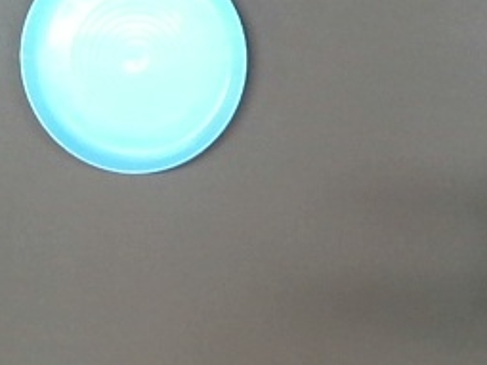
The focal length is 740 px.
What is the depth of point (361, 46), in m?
0.618
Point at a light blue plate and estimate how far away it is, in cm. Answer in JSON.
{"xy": [132, 41], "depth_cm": 60.8}
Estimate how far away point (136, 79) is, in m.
0.614
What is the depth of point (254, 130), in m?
0.630
